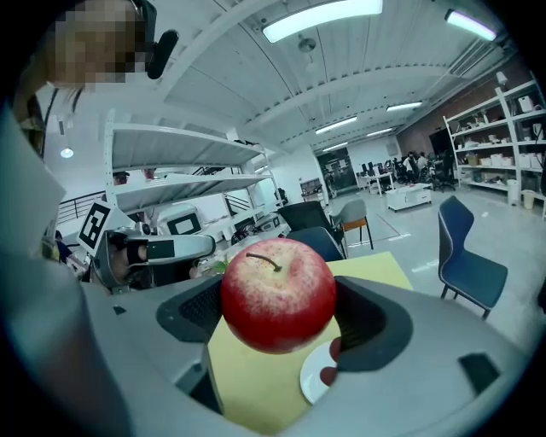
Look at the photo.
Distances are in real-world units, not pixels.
The Euclidean distance from the spot at pixel (369,265) to the spot at pixel (352,190) measures 5.65m.
The spot at pixel (287,137) has a depth from the camera of 4.11m.
Between the spot at pixel (369,265) and the spot at pixel (310,125), the one closer to the camera is the spot at pixel (369,265).
The distance between the camera and the spot at pixel (237,240) comes out to 2.10m.
In this image, the spot at pixel (352,190) is behind the spot at pixel (246,146) by roughly 3.46m.
distance from the spot at pixel (237,240) to the spot at pixel (310,125) is roughly 3.95m
